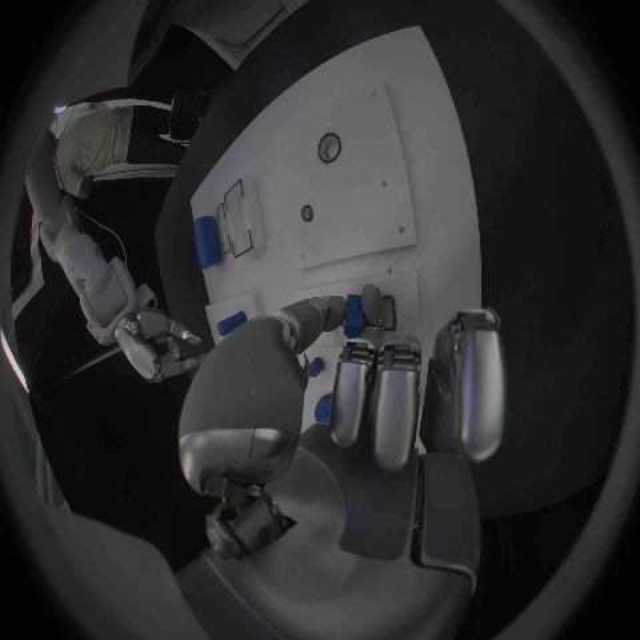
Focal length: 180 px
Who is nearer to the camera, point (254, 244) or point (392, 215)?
Point (392, 215)
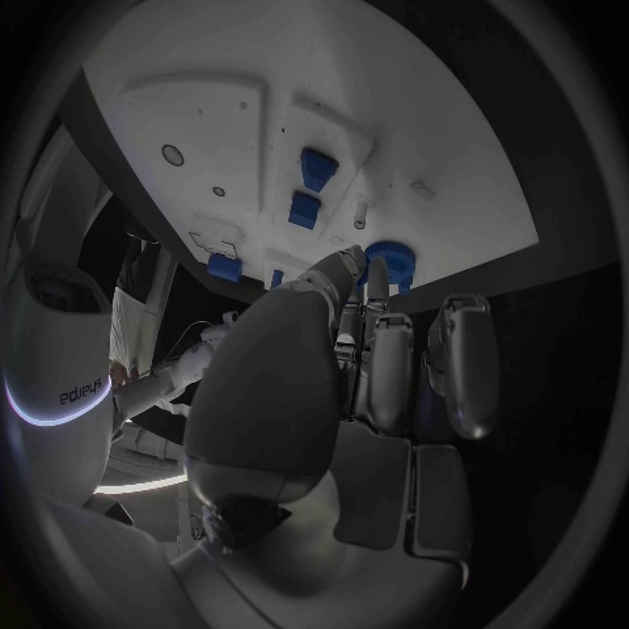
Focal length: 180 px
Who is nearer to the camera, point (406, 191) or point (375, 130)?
Point (375, 130)
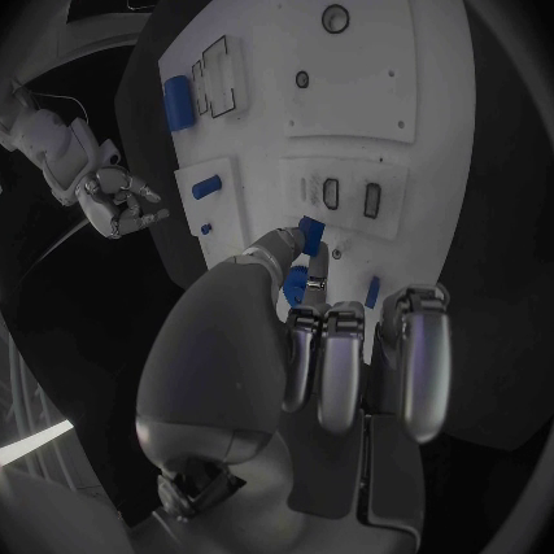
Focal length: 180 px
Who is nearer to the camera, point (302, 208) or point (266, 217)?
Point (302, 208)
